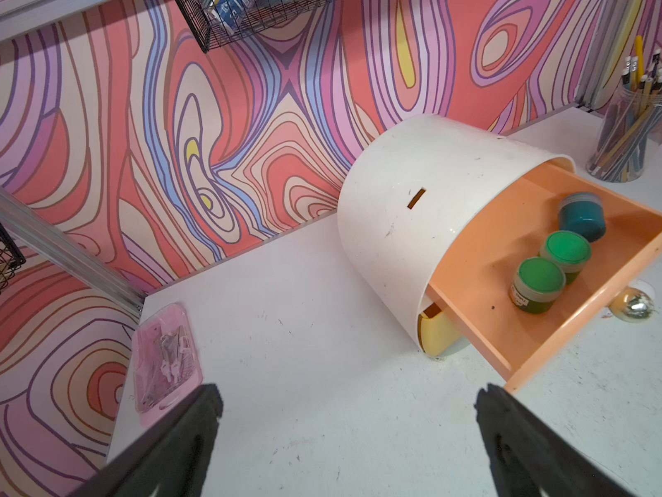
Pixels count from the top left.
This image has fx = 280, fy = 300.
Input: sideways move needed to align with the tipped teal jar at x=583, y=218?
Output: Right by 22.0 cm.
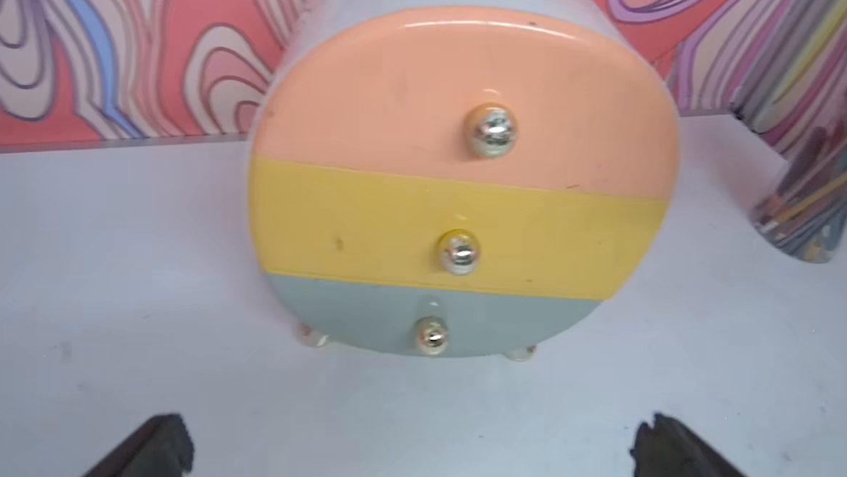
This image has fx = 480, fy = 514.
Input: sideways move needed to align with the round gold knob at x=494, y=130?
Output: Right by 3.3 cm.
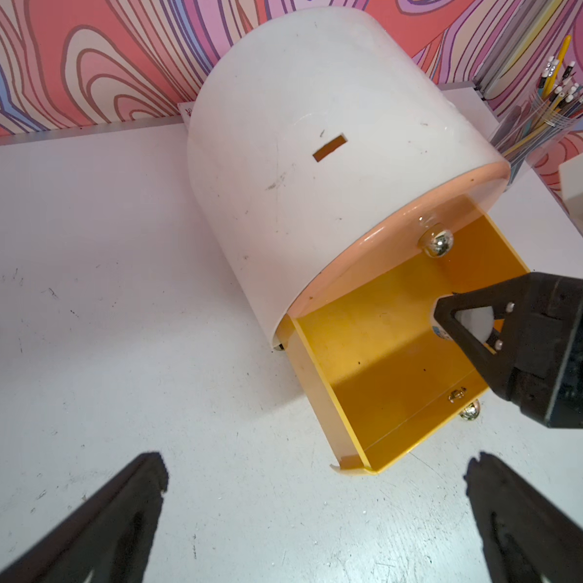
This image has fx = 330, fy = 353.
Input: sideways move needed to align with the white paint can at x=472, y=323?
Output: Right by 11.1 cm.
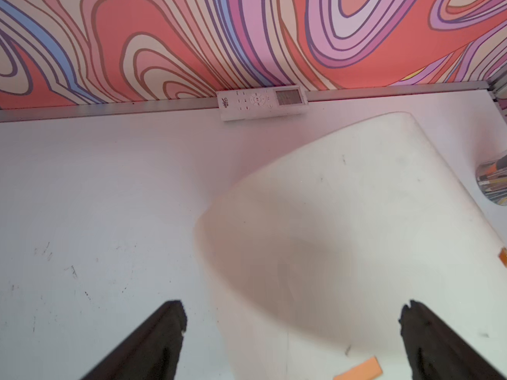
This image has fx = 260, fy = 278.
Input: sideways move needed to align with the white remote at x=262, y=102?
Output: Left by 4.9 cm.
